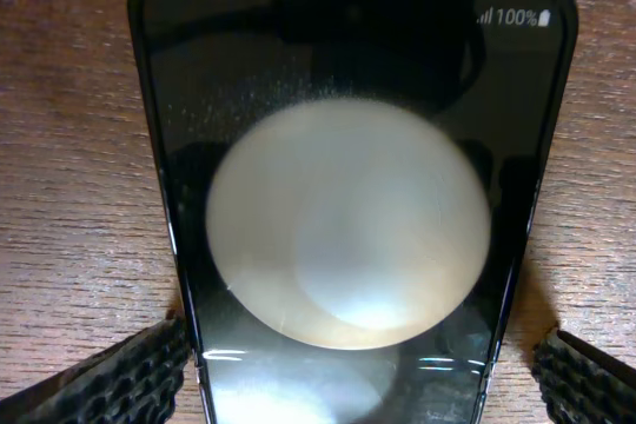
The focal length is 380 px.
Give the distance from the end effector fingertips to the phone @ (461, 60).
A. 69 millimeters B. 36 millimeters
A.
